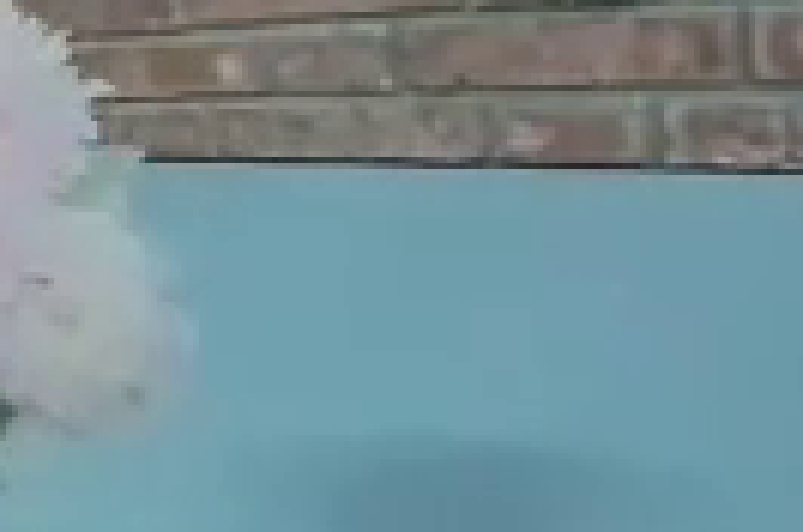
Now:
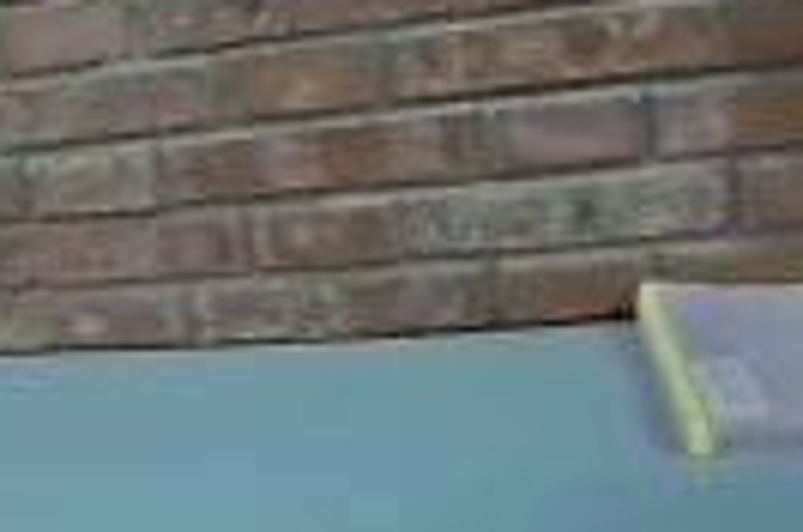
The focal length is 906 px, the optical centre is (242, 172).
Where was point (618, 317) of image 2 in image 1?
out of view
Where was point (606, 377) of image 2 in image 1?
out of view
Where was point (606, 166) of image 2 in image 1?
out of view
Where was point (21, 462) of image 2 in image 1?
[475, 287]
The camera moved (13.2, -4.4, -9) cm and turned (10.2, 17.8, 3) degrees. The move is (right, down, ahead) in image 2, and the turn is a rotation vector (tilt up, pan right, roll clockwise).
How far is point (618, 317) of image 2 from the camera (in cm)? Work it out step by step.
In image 1: out of view, so can't triangulate
Depth by eye ≈ 64.7 cm
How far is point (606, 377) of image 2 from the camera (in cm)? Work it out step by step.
In image 1: out of view, so can't triangulate
Depth by eye ≈ 57.4 cm
